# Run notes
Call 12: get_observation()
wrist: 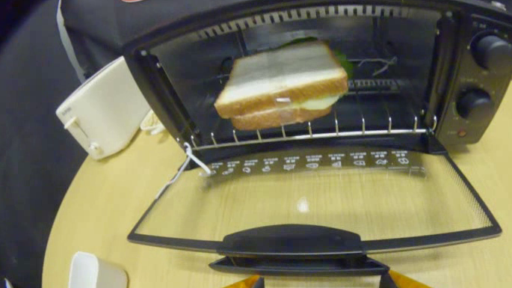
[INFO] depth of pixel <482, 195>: 15.3 cm
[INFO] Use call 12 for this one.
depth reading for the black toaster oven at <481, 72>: 12.6 cm
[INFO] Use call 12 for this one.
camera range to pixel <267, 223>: 20.8 cm
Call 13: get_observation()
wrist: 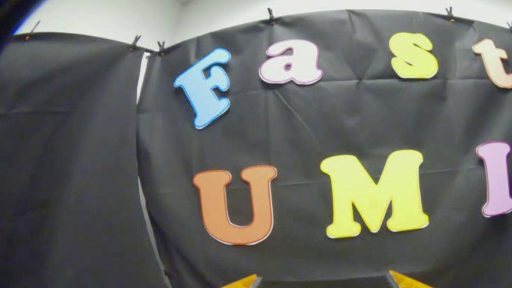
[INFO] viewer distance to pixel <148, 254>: 85.3 cm
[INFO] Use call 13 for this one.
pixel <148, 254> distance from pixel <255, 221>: 53.5 cm
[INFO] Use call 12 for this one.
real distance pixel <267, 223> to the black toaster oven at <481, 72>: 24.9 cm
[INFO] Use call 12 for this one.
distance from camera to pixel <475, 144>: 20.0 cm
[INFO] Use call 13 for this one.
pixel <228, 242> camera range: 78.1 cm
